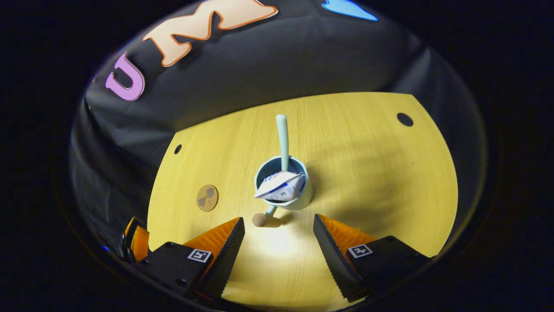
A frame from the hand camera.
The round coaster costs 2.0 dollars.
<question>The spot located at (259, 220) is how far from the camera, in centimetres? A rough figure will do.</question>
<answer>16 cm</answer>
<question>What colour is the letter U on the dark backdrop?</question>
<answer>The letter U is pinkish purple.</answer>
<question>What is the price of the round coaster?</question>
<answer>2.0 dollars</answer>
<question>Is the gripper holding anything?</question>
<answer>No, its jaws are open with nothing between them.</answer>
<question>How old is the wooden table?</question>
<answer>The photo can't show how old the table is.</answer>
